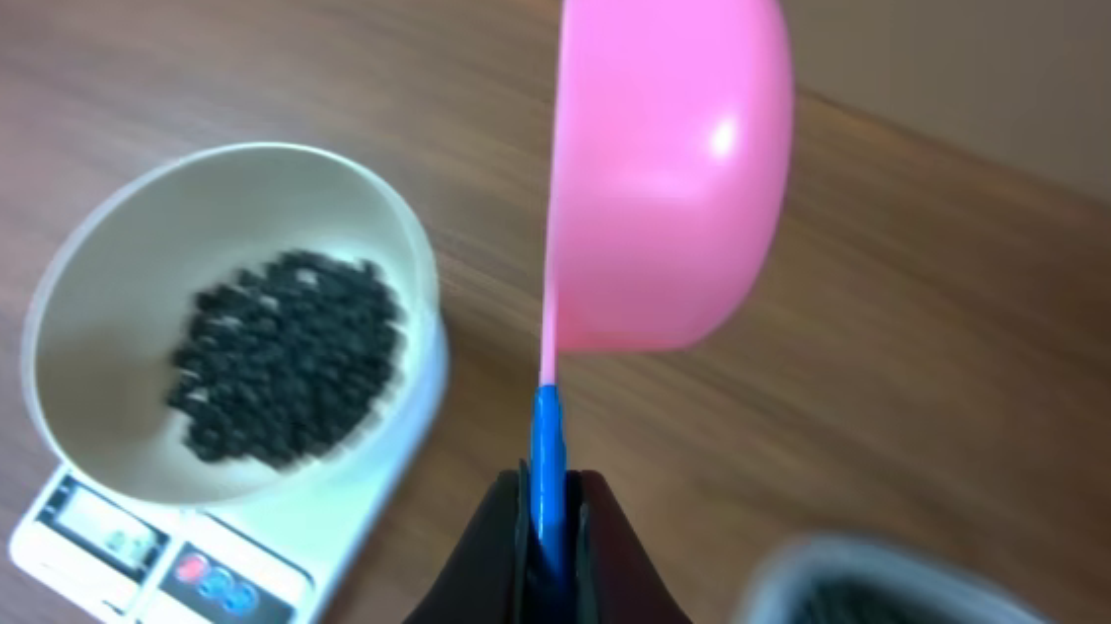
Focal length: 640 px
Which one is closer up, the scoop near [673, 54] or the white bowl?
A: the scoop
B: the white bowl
A: the scoop
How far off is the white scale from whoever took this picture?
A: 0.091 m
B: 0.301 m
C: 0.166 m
B: 0.301 m
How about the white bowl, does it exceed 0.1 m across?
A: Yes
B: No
A: Yes
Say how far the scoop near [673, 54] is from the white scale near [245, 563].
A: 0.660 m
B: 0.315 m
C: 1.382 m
B: 0.315 m
